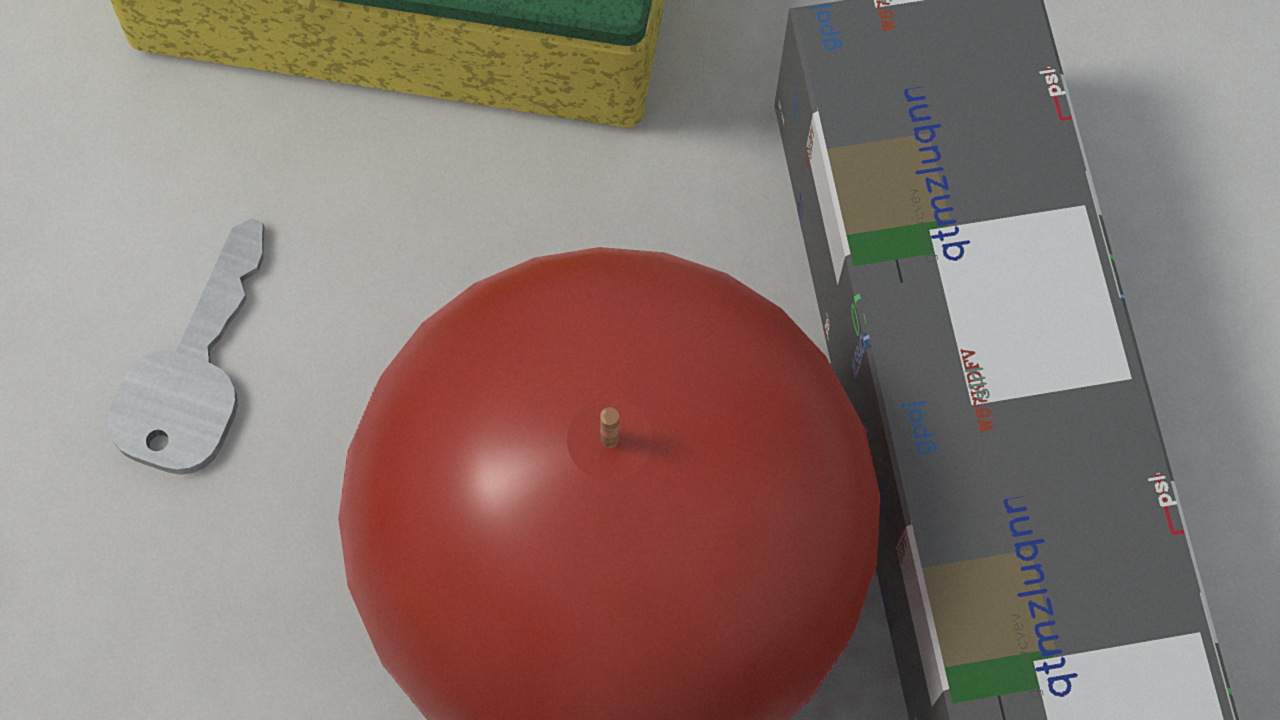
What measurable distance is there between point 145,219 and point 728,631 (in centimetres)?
15.3

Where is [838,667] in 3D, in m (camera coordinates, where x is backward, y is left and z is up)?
(-0.369, -0.034, -0.052)

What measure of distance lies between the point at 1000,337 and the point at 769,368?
0.054m

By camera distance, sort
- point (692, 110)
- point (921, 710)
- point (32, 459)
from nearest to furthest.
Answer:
point (921, 710) < point (32, 459) < point (692, 110)

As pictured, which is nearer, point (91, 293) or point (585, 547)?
point (585, 547)

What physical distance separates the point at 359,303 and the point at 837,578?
0.118 metres

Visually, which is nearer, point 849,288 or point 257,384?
point 849,288

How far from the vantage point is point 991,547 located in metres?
0.338

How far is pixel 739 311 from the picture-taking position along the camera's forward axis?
0.320 metres

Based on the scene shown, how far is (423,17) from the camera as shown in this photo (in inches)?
14.82

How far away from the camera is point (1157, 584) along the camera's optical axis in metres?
0.336

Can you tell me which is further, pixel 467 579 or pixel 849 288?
pixel 849 288

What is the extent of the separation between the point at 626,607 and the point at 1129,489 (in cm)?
9.0

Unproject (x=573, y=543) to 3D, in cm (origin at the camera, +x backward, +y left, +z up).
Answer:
(-29.9, 0.9, -2.5)

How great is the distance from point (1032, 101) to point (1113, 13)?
0.060m

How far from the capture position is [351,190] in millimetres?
399

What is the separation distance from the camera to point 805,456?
310 millimetres

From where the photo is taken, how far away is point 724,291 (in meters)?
0.324

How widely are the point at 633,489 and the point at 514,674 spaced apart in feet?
0.103

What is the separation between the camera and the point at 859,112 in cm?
36.3

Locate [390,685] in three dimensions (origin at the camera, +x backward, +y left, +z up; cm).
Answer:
(-36.7, 4.2, -5.5)

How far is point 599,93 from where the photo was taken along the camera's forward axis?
39.1 cm

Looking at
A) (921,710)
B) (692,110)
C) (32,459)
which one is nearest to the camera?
(921,710)
